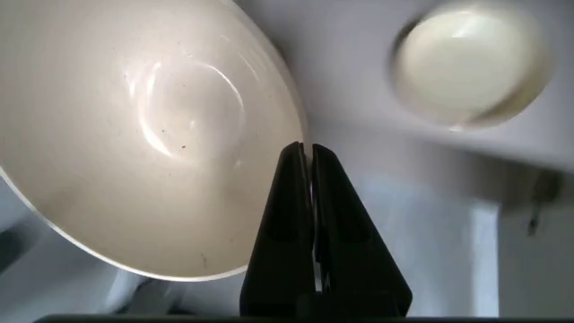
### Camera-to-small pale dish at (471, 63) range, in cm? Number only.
27.7

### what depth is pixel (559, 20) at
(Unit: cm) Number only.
26.9

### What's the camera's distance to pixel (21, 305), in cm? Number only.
59.4

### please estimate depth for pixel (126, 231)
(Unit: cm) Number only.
17.0

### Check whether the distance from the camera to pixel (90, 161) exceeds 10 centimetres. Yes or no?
Yes

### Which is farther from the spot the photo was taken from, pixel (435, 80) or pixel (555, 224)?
pixel (555, 224)

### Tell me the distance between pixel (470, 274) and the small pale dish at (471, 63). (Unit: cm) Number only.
53.6

